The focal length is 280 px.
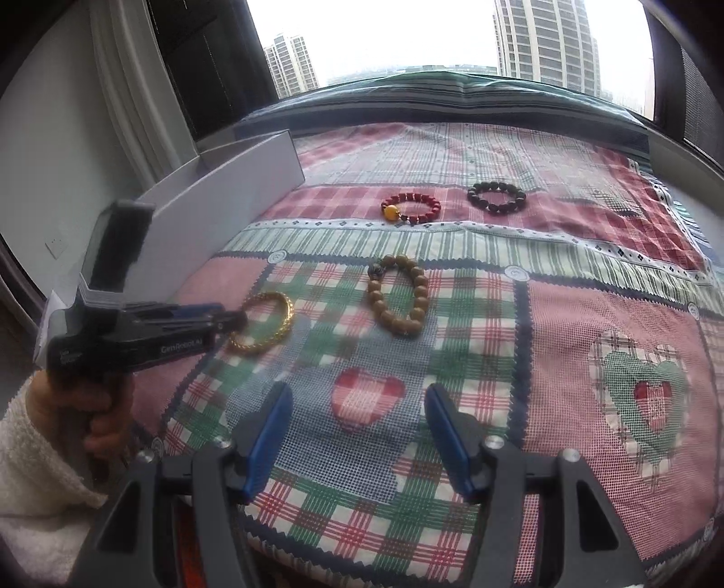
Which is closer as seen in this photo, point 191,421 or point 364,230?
point 191,421

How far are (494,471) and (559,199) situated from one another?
0.357m

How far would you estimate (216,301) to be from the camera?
0.896 feet

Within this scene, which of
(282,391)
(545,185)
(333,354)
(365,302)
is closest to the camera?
(282,391)

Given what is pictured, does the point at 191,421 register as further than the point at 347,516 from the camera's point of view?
Yes

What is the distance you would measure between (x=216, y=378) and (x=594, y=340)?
29.6 cm

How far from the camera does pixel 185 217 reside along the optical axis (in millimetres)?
285

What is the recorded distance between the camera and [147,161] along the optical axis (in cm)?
70.7

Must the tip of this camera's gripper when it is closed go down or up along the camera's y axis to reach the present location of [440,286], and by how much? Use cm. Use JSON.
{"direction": "up", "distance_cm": 5.7}

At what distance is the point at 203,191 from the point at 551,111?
71.1cm

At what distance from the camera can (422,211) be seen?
299 mm

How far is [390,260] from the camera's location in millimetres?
248

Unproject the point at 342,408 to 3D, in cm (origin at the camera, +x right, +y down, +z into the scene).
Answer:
(-0.9, 6.0, 16.7)

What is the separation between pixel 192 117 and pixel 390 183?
1.100 m

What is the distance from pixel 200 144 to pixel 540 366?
115.6 cm

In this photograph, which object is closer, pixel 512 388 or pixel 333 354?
pixel 512 388

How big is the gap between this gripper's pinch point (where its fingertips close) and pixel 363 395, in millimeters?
48

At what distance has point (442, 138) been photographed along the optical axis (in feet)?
1.433

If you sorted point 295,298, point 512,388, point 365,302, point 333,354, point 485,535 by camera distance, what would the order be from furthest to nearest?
point 295,298
point 365,302
point 333,354
point 512,388
point 485,535

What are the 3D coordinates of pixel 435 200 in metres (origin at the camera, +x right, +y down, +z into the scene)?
(0.093, -0.132, 0.300)

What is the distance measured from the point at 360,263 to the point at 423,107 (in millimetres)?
524

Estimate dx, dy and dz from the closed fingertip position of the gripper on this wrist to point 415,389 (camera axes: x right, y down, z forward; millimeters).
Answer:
(36, 13, 42)

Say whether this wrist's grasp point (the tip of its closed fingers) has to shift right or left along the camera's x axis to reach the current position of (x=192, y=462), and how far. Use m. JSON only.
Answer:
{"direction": "left", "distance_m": 0.049}

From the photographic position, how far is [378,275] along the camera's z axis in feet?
0.803

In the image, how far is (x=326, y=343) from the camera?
20.7 cm

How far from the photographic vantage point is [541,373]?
0.494 feet

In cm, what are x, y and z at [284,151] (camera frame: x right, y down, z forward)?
(-11.4, -25.3, 37.5)
